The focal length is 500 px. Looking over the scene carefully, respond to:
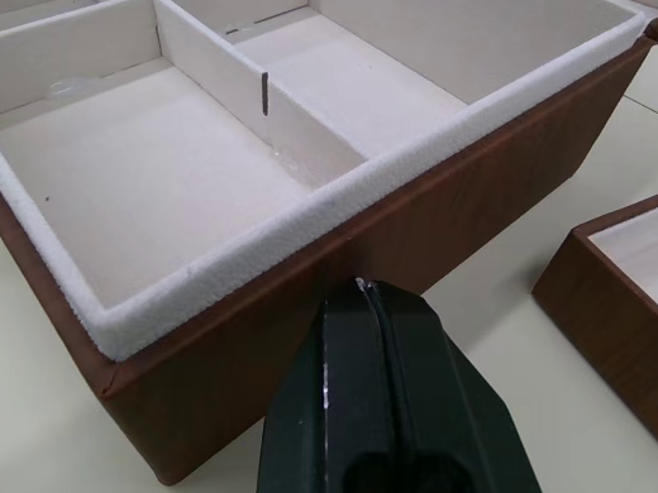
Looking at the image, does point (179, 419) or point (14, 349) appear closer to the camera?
point (179, 419)

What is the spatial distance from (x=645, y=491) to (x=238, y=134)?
6.25 inches

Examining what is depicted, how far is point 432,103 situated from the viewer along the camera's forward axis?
0.194m

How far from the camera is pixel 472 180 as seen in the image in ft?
0.382

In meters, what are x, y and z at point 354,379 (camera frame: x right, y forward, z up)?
(0.003, 0.063, -0.017)

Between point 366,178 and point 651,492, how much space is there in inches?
3.90

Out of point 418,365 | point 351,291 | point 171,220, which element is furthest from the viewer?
point 171,220

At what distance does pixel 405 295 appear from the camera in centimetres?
8.3

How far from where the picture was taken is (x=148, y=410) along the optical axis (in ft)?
0.263

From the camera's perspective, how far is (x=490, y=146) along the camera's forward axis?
0.112 m

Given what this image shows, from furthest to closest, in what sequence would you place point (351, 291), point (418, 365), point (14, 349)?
point (14, 349) → point (351, 291) → point (418, 365)

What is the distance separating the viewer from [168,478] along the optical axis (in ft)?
0.340

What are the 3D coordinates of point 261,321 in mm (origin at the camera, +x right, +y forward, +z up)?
(-12, 87, -13)

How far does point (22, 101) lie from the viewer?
175 millimetres

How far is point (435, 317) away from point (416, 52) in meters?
0.157

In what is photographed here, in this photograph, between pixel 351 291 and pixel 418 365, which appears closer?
pixel 418 365

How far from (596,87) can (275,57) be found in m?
0.124

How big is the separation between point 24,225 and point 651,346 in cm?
13.5

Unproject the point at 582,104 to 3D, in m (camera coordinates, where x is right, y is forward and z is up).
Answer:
(0.072, 0.141, 0.041)

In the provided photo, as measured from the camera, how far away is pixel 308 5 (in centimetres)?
23.7

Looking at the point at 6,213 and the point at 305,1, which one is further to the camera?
the point at 305,1

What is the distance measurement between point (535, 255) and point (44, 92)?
179 mm

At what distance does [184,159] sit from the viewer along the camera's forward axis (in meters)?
0.172
